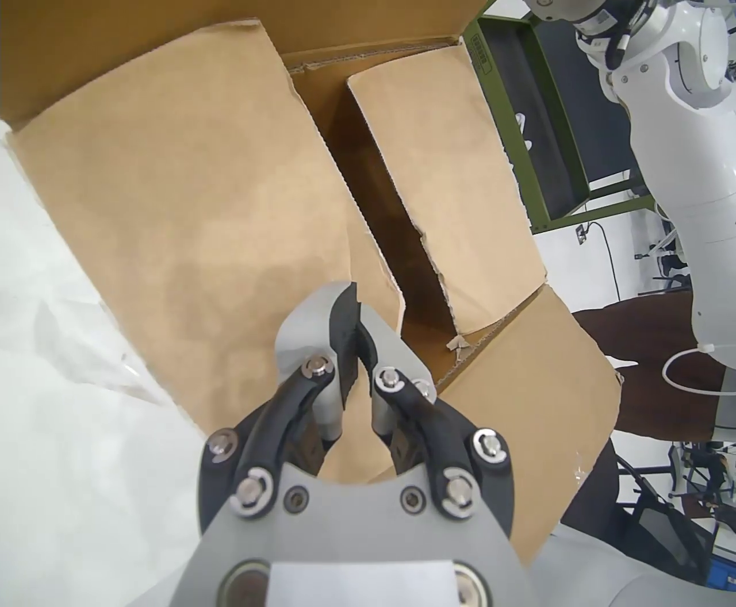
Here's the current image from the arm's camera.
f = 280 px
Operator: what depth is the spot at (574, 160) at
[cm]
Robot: 93.3
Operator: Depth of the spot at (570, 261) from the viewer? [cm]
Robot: 176.9
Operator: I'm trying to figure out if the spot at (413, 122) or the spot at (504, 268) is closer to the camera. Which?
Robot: spot at (413, 122)
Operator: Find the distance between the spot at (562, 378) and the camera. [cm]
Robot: 22.2
